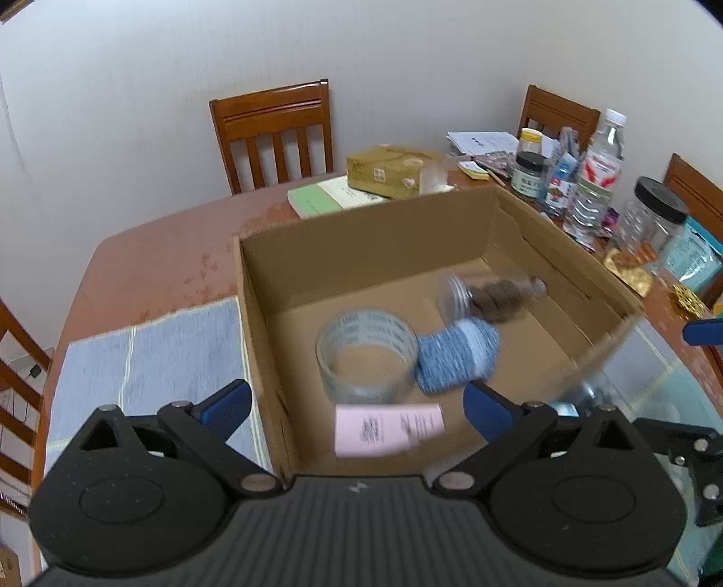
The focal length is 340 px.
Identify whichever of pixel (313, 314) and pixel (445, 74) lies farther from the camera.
Pixel (445, 74)
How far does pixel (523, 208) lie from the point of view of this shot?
30.9 centimeters
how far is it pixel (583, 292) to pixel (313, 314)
27.1 centimeters
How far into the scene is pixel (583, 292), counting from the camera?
26.3 centimeters
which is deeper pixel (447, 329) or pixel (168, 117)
Pixel (168, 117)
